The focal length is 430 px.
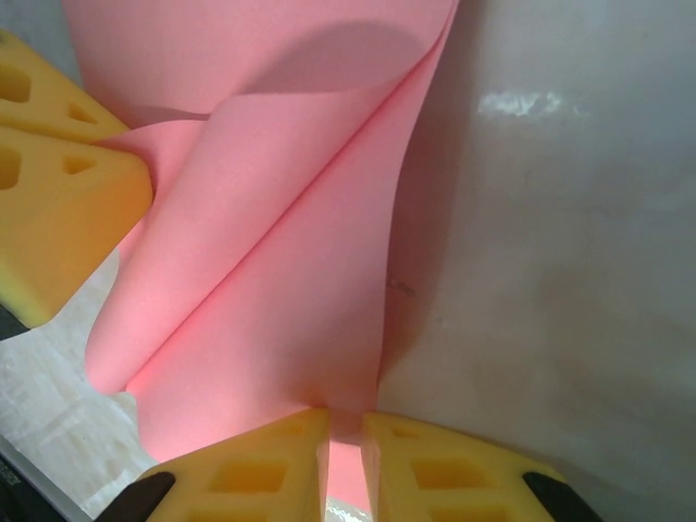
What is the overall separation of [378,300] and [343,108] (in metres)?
0.032

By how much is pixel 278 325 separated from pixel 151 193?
42 millimetres

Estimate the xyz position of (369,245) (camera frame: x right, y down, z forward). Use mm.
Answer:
(3, -3, 72)

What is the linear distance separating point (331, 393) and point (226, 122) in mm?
56

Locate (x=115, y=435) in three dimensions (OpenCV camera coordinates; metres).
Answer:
(-0.097, 0.071, 0.177)

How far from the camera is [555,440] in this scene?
0.217ft

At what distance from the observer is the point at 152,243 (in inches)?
3.67

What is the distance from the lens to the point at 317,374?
0.087 meters

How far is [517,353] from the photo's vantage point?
65mm

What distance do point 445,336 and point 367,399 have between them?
0.023m

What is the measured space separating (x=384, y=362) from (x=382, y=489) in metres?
0.023

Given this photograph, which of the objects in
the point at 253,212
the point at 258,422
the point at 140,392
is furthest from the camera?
the point at 140,392

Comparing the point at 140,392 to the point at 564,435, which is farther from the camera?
the point at 140,392

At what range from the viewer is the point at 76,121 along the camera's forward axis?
0.273ft

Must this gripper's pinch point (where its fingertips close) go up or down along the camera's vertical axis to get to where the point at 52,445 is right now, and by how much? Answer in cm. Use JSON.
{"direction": "down", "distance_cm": 6.6}

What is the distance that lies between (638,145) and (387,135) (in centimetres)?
3.2

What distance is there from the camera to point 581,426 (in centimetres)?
6.3

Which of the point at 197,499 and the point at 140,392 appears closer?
the point at 197,499

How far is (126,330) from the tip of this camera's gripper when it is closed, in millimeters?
61

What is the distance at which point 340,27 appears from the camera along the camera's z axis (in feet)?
0.205

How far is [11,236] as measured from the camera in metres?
0.068

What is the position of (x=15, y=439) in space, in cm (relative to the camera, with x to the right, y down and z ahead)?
(-22.5, 11.8, 28.6)

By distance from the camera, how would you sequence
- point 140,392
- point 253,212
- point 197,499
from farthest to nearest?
point 140,392 > point 253,212 > point 197,499

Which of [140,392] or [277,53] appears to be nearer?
[277,53]

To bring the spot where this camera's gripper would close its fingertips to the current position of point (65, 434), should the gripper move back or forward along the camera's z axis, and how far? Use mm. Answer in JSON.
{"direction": "forward", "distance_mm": 123}

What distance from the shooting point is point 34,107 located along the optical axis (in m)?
0.079

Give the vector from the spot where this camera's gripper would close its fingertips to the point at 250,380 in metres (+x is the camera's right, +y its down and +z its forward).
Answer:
(-0.023, -0.009, 0.003)
